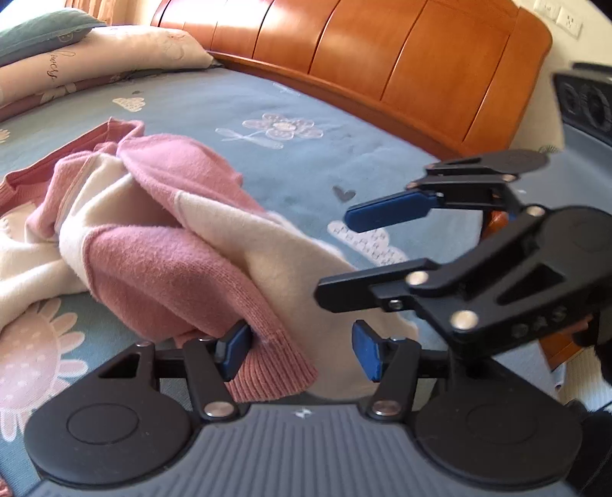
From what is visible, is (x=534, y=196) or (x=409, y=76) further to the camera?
(x=409, y=76)

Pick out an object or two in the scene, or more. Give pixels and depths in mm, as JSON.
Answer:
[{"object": "sweater", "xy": [184, 245], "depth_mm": 138}]

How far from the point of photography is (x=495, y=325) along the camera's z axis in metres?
0.069

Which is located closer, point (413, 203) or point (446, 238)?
point (413, 203)

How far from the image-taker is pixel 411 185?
0.162 meters

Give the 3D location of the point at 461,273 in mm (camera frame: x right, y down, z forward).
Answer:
(55, 5, 88)

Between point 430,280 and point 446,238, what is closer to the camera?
point 430,280

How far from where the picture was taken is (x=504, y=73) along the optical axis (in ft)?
1.568

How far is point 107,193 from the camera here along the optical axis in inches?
6.13

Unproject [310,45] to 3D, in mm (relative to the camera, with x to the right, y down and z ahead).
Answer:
(25, -680, 725)

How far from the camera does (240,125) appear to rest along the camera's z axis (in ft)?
1.669

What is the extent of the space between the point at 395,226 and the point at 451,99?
501 millimetres

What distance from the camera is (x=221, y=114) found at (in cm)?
52.6

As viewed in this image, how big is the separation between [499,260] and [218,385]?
10.3 cm

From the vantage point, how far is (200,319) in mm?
145

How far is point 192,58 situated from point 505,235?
106.9 cm

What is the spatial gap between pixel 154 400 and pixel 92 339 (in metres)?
0.170

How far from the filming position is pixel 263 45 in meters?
0.805
